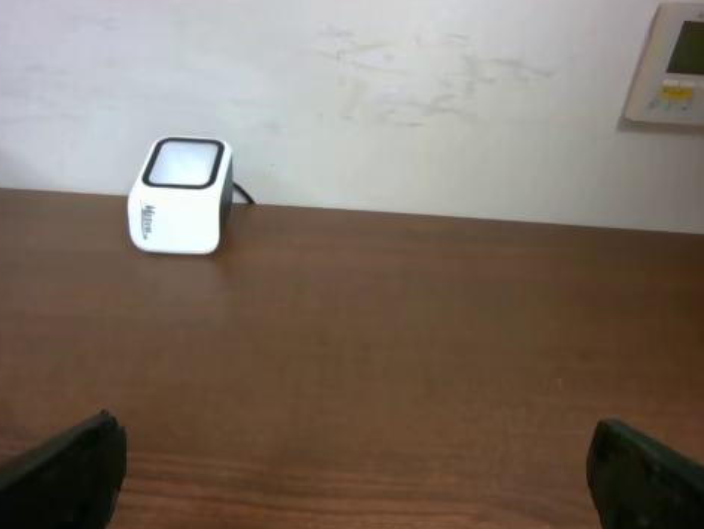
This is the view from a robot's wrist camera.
<question>Calculate the distance from point (605, 106) to point (270, 249). [cm]</question>
<answer>Straight line: 43.4 cm.</answer>
<question>Please tell me the depth of point (73, 485) as seen from the camera. [cm]</question>
<answer>Roughly 7.9 cm from the viewpoint.</answer>
<question>What is the depth value of point (660, 498) (cm)?</question>
<answer>It's roughly 7.3 cm from the lens.</answer>
<question>What's the distance to point (270, 249) from the camera position (cm)?</question>
<answer>It's about 52.3 cm away.</answer>
<question>What is the depth value of point (674, 322) (cm)?</question>
<answer>The camera is 45.3 cm from point (674, 322).</answer>
<question>Tell me which of point (54, 57) and point (608, 207) is more distant from the lens.</question>
<answer>Point (608, 207) is farther.</answer>
<question>how far point (54, 57) from point (608, 207)
[cm]</question>
<answer>They're about 70.5 cm apart.</answer>
<question>Say the depth of point (605, 106). [cm]</question>
<answer>Its depth is about 57.6 cm.</answer>
